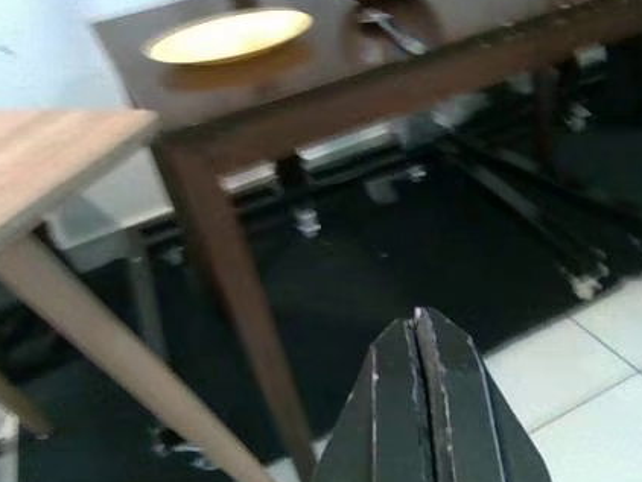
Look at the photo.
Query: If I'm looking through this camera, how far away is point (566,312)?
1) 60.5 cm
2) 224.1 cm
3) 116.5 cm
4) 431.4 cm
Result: 3) 116.5 cm
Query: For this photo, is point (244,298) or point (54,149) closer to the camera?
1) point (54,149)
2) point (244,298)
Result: 1) point (54,149)
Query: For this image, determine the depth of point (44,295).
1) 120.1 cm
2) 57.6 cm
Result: 2) 57.6 cm
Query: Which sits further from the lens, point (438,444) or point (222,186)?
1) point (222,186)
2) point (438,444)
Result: 1) point (222,186)
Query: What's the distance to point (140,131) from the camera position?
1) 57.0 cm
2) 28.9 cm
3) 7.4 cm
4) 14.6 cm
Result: 1) 57.0 cm
